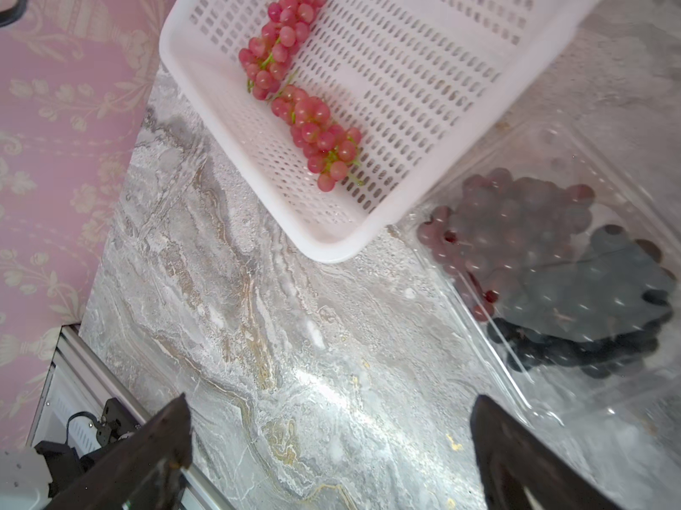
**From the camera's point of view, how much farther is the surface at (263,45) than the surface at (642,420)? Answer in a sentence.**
Compared with the surface at (642,420), the surface at (263,45) is farther from the lens by 0.125m.

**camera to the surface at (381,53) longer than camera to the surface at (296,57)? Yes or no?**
no

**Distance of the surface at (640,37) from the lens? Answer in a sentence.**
In camera coordinates, the surface at (640,37) has a depth of 0.238m.

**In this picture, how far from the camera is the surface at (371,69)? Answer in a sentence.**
The surface at (371,69) has a depth from the camera of 0.322m.

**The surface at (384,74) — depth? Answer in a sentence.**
Looking through the camera, the surface at (384,74) is about 0.314m away.

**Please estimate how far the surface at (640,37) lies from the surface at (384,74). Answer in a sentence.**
Between the surface at (640,37) and the surface at (384,74), the distance is 0.206m.

